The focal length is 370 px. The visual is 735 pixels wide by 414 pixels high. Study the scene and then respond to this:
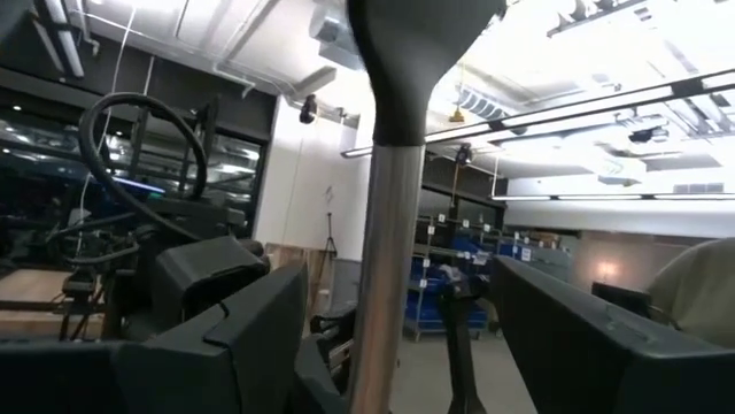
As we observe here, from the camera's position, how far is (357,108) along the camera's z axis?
501.8cm

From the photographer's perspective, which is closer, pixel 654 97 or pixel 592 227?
pixel 654 97

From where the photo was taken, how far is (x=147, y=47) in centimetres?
421.6

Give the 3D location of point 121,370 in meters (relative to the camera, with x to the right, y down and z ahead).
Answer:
(-0.024, 0.015, 0.036)

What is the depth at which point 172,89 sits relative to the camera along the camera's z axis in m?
4.455

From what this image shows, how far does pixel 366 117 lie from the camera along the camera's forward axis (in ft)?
16.755

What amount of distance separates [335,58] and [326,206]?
229.1cm

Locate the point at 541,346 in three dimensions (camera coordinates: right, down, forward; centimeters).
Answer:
(3.8, 3.0, 8.2)

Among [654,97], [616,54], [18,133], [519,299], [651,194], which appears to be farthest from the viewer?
[651,194]

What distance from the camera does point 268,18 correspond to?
3.530m

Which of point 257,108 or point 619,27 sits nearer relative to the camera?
point 619,27

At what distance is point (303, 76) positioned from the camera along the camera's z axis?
4.553 m

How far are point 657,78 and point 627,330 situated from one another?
348.1cm

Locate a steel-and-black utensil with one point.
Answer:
(388, 219)

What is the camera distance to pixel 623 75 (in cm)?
280.1

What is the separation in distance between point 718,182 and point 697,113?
164.1cm

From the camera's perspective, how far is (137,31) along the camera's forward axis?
3.995m

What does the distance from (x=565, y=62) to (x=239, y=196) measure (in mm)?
3925
